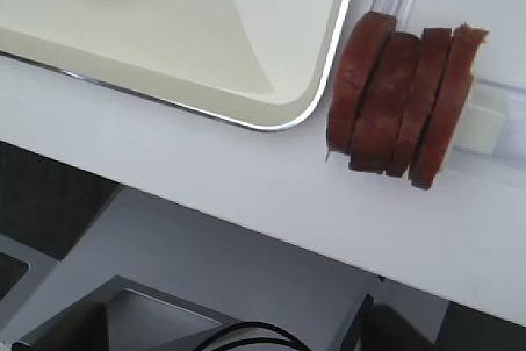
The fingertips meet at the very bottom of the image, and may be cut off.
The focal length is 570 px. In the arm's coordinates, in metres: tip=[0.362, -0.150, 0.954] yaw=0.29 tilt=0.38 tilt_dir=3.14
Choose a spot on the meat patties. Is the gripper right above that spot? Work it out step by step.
Meat patties: pixel (400, 101)
Spot straight below the gripper: (364, 165)
Gap right in the image ≈ 0.019 m
Gap up in the image ≈ 0.039 m
Image right, in the arm's axes = (cos(yaw), sin(yaw)) = (cos(0.29), sin(0.29)) = (0.958, 0.286)
Image up, in the arm's axes = (-sin(yaw), cos(yaw)) = (-0.286, 0.958)
Move = gap right × image right + gap up × image up = 0.019 × (0.958, 0.286) + 0.039 × (-0.286, 0.958) = (0.007, 0.043) m
New position = tip + move = (0.362, -0.150) + (0.007, 0.043) = (0.369, -0.107) m
Distance to move = √(0.007² + 0.043²) = 0.044 m
Lined up (within 0.02 m)? 0.044 ≥ 0.02, so no
